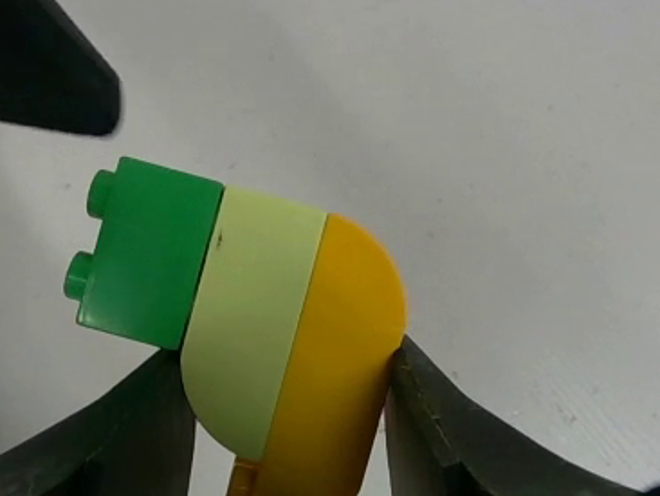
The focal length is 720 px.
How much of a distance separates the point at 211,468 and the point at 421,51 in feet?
0.850

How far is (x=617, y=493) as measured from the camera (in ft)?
0.230

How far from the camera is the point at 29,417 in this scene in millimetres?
358

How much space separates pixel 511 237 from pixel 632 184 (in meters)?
0.072

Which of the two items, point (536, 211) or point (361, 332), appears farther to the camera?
point (536, 211)

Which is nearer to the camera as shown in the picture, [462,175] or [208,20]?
[462,175]

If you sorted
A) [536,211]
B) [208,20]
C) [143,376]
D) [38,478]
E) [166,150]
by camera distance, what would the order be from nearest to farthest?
[38,478]
[143,376]
[536,211]
[166,150]
[208,20]

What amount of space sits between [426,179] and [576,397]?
13.6 cm

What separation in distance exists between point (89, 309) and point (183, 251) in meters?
0.020

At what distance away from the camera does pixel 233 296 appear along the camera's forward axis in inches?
5.10

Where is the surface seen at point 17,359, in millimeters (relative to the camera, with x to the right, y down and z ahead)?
(-164, 59, 369)

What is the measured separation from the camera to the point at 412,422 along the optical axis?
106 millimetres

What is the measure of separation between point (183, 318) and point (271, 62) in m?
0.318

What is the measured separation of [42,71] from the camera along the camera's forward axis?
0.151m

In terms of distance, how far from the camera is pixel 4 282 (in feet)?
1.260

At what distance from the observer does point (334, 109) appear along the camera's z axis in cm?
40.9

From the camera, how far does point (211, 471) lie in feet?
1.128

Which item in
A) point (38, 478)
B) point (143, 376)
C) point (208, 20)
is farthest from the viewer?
point (208, 20)

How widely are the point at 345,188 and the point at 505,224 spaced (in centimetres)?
8.8

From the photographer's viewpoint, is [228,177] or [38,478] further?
[228,177]

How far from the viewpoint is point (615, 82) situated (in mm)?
404

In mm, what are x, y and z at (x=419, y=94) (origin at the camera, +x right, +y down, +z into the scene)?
(51, -87, 409)

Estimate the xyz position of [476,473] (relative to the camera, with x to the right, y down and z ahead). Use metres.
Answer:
(0.016, 0.025, 0.077)
